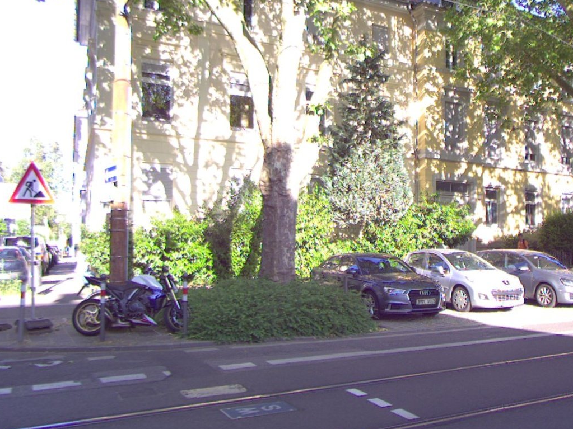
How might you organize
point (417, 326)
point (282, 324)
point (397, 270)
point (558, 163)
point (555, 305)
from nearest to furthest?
point (282, 324) < point (417, 326) < point (397, 270) < point (555, 305) < point (558, 163)

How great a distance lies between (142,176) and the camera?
21.1 metres

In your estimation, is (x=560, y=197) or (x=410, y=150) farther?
(x=560, y=197)

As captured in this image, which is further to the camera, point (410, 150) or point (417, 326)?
point (410, 150)

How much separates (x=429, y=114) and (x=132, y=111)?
13.7 meters

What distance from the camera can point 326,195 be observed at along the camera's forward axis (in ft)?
67.9

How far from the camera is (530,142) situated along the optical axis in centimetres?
3073

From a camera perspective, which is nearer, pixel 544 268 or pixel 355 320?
pixel 355 320

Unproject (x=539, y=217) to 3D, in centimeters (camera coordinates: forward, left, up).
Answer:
(3060, -1450, -14)

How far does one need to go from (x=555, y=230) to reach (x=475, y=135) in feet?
20.0

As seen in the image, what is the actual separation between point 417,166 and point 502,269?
13.2 m

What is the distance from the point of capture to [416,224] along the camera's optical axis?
22876 millimetres

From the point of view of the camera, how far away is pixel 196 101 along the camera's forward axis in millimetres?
21949

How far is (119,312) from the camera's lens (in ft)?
31.2

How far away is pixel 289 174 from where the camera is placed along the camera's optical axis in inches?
448

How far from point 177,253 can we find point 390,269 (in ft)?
25.6

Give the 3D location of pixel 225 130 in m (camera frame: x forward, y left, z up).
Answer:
(22.46, 2.43, 3.22)

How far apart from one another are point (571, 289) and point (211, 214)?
43.5 feet

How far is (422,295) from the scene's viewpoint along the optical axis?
37.8 ft

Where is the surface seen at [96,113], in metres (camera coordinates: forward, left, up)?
(20.38, 6.75, 3.46)

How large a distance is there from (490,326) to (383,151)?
11.4m

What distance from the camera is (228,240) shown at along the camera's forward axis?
60.9ft

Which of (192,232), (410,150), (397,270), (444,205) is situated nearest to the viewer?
(397,270)
